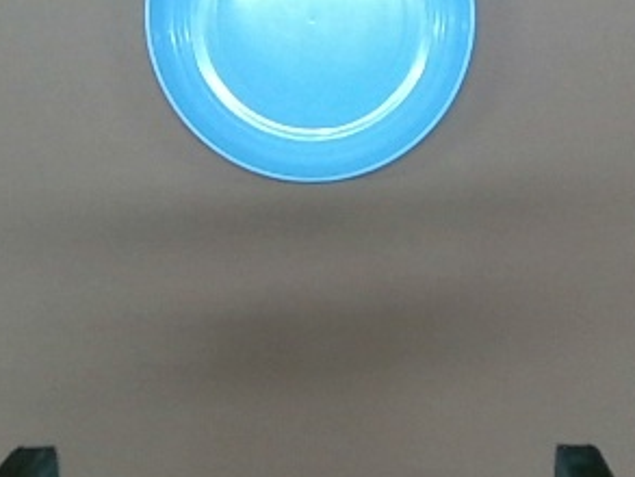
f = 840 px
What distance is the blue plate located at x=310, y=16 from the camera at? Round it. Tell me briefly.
The depth is 0.51 meters.
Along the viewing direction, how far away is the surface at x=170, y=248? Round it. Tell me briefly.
Close to 0.55 meters.
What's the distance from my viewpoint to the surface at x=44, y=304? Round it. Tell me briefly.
Roughly 0.56 meters from the viewpoint.
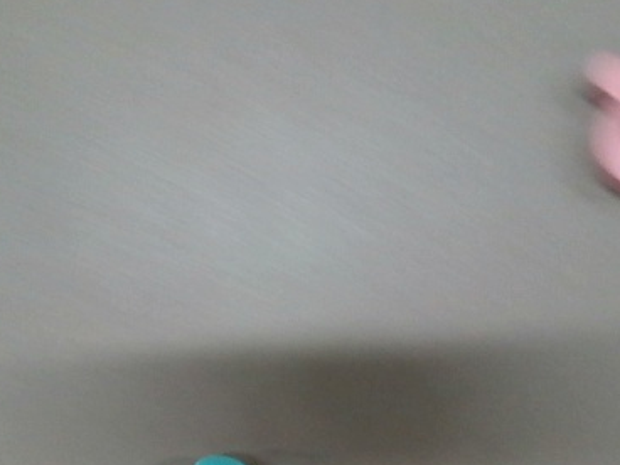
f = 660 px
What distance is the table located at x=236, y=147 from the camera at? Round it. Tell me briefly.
The depth is 0.17 meters.
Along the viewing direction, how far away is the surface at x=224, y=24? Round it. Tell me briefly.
Close to 0.17 meters.
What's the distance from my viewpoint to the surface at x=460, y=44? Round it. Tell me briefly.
Roughly 0.17 meters from the viewpoint.
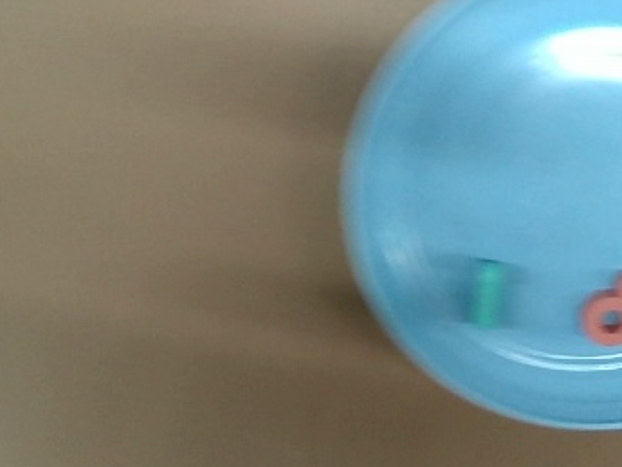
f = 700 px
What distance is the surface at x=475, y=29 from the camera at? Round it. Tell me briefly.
The depth is 0.27 meters.
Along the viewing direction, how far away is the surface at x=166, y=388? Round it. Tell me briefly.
Close to 0.36 meters.
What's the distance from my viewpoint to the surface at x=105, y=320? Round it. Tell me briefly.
Roughly 0.36 meters from the viewpoint.
